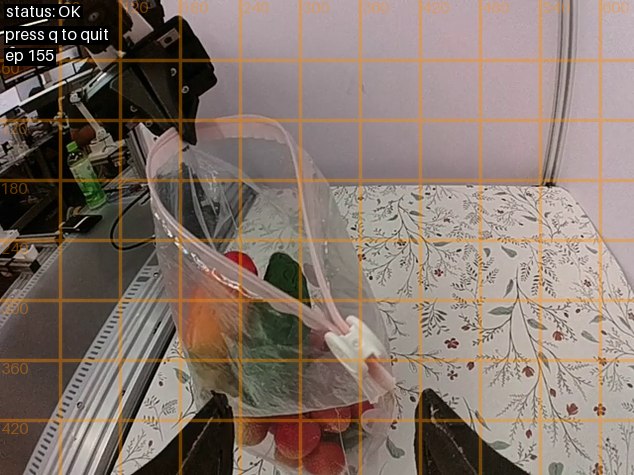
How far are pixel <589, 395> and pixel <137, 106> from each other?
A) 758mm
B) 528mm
B
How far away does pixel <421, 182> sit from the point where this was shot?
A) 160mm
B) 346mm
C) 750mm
C
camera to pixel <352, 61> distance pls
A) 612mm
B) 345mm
A
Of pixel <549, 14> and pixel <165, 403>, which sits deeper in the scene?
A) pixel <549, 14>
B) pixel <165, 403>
A
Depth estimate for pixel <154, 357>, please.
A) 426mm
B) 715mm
A
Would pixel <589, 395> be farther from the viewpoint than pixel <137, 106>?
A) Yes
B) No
A
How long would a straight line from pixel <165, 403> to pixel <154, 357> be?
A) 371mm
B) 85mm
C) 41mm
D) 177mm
B
